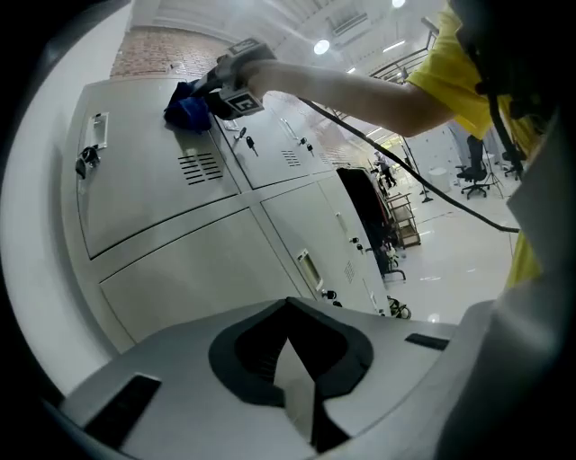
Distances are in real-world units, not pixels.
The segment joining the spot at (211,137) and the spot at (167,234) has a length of 21.4 cm.
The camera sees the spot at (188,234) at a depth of 17.0 cm.
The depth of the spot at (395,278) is 138.0 cm.
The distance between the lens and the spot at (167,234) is 14.9 cm.
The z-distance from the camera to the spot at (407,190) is 352.4 cm.
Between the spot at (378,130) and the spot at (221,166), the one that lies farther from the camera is the spot at (378,130).
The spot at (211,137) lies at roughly 22.9 cm from the camera.
